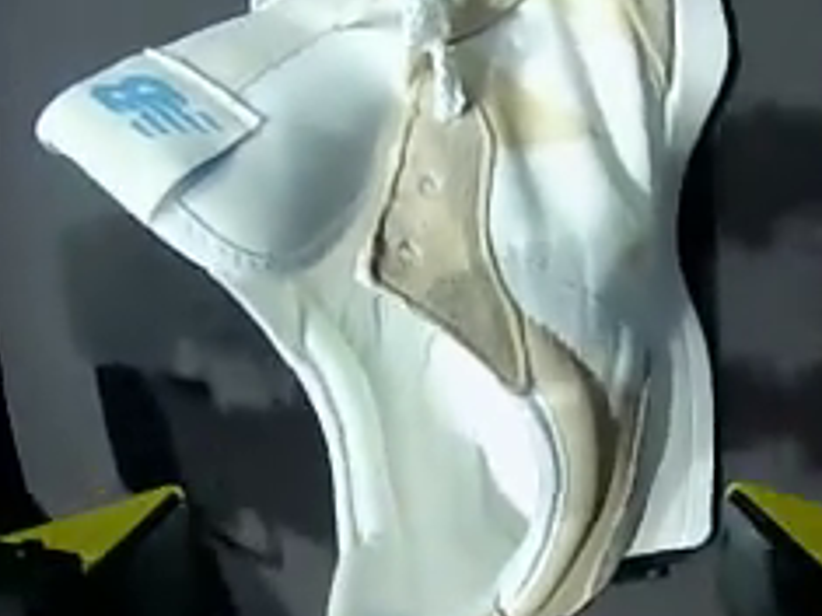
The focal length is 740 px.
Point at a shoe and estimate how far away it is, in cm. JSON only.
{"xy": [421, 162], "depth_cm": 15.7}
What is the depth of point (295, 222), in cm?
13.9
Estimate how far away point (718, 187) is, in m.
0.217
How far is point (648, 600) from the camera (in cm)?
24.6
